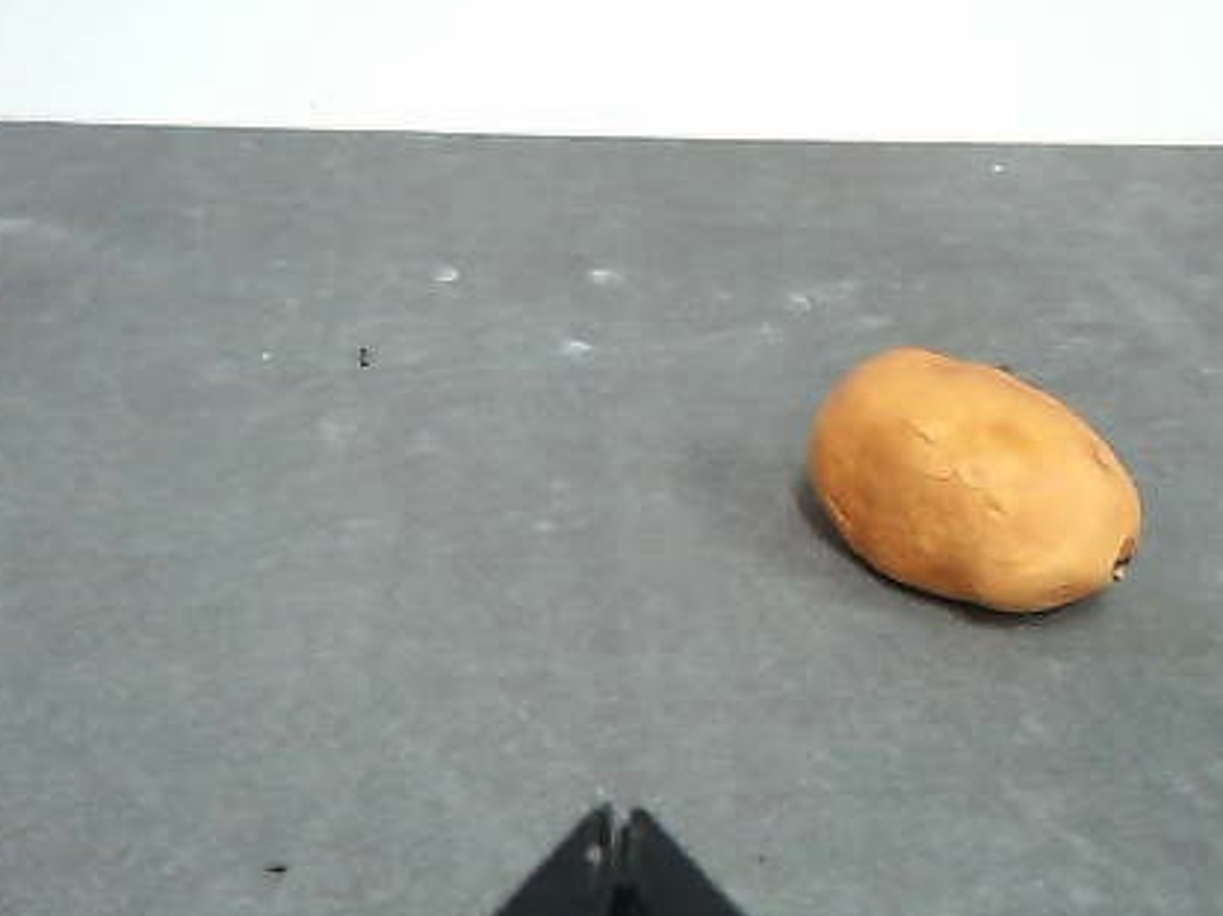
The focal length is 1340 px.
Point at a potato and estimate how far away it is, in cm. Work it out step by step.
Position in the image: (976, 480)
Opposite edges: (811, 443), (1140, 526)
Size in the image = sqrt((1140 - 811)^2 + (526 - 443)^2) = 339 px
Physical size ≈ 8.9 cm
Depth = focal length * physical size / size in the image = 1340 * 8.9 / 339 = 35.2 cm
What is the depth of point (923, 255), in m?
0.587
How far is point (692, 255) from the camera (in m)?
0.574
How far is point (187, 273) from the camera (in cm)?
53.2
